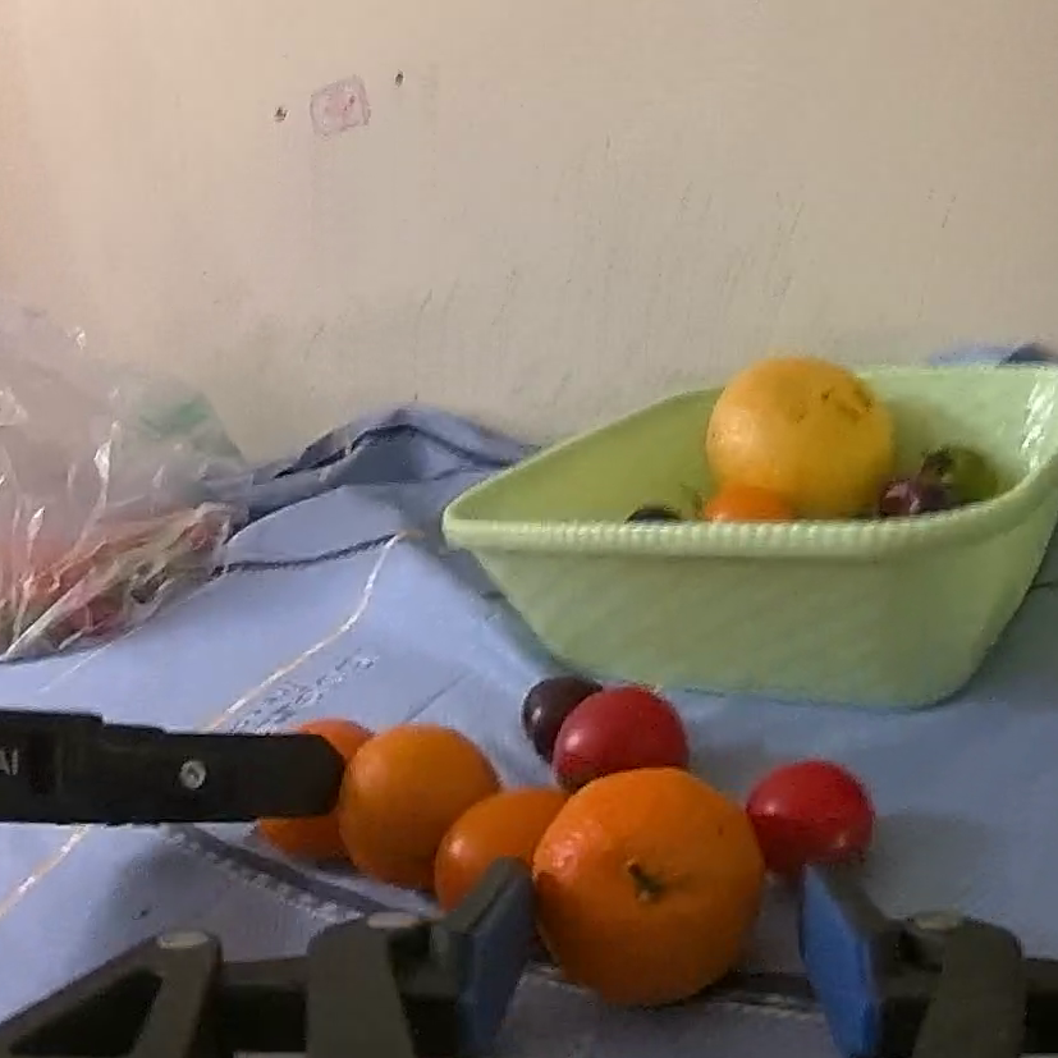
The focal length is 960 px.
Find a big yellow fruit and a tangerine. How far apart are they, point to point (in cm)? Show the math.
Big yellow fruit: pixel (801, 431), depth ≈ 31.0 cm
Tangerine: pixel (503, 829), depth ≈ 18.6 cm
Difference across the image ≈ 13.4 cm
Depth difference = 31.0 − 18.6 = 12.4 cm
Total distance = √(difference across the image² + depth difference²) = √(13.4² + 12.4²) = 18.3 cm
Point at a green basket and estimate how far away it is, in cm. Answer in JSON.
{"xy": [787, 610], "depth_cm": 22.2}
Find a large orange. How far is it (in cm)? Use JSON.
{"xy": [653, 864], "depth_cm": 13.7}
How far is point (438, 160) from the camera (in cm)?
39.9
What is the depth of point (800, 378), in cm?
32.0
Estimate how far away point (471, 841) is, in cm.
18.6
